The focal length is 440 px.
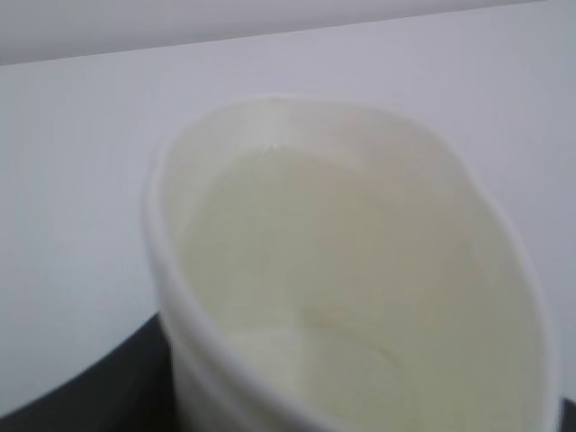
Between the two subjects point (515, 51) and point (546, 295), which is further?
point (515, 51)

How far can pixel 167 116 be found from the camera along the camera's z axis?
11.53 inches

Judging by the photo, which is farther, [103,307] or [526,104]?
[526,104]

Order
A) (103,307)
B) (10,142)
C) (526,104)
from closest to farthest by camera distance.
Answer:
(103,307)
(10,142)
(526,104)

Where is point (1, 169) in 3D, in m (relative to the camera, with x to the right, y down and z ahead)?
(-0.154, -0.017, 0.240)

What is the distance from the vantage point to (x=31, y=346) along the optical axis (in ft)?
0.54

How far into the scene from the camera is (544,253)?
0.22 m

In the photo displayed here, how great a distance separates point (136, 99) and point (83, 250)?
0.14m

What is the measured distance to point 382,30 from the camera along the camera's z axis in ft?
1.45

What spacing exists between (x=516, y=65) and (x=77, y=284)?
0.39 m

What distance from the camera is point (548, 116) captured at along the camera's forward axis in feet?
1.07

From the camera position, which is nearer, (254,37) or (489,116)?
(489,116)

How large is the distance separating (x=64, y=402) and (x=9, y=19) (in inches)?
13.70

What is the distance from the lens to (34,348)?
0.16 meters

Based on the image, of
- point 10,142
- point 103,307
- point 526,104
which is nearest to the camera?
point 103,307

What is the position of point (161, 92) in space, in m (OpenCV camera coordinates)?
(-0.090, -0.078, 0.316)

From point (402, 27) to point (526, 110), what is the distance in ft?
0.56

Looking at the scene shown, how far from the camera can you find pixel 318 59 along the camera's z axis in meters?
0.38

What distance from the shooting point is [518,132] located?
306 mm

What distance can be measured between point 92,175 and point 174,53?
6.48 inches

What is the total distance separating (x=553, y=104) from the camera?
341 millimetres

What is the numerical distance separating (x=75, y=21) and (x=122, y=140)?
14.1cm

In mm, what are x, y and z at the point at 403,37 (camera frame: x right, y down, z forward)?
(112, -158, 430)
